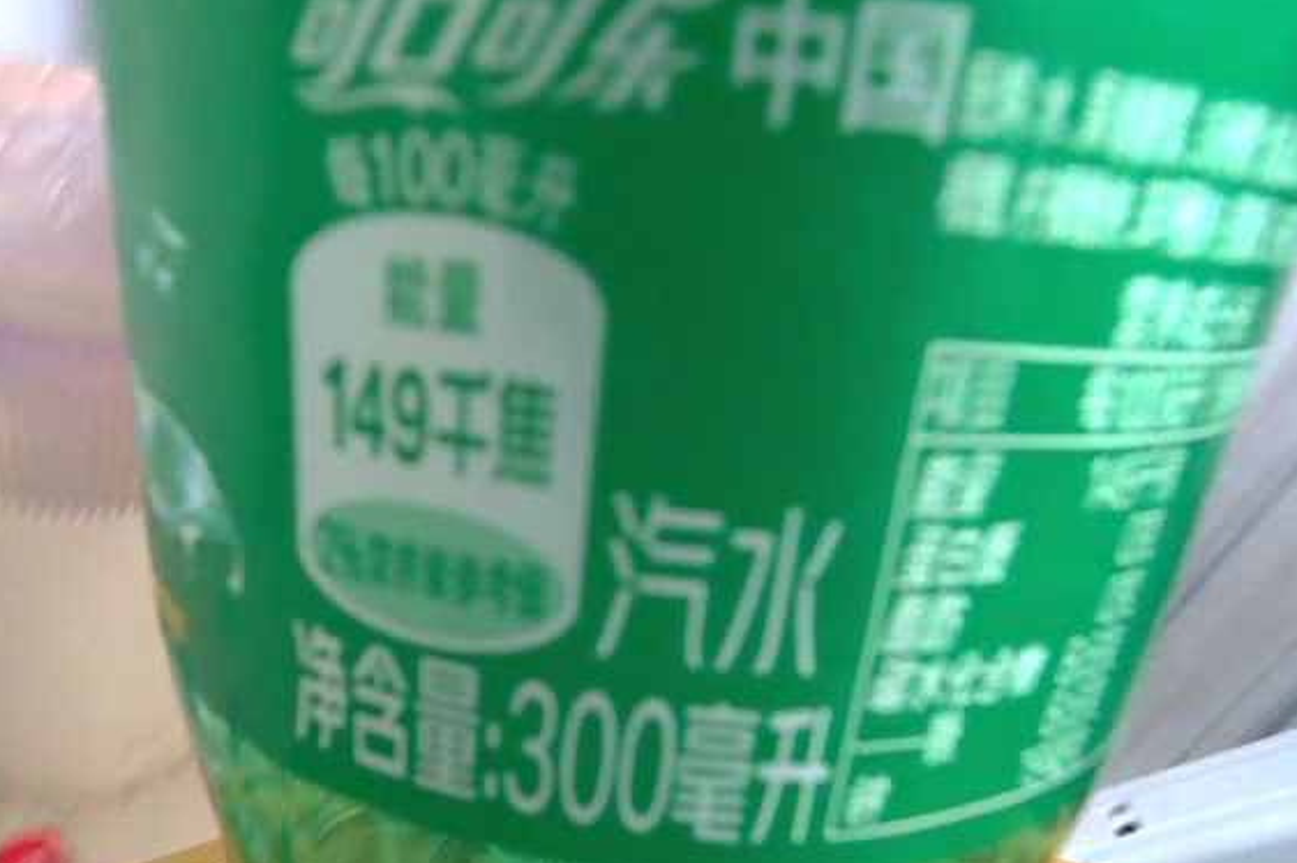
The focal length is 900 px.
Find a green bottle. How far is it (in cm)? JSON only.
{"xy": [686, 404], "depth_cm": 4.8}
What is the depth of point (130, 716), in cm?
45.1
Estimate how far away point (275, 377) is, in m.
0.053
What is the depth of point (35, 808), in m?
0.458
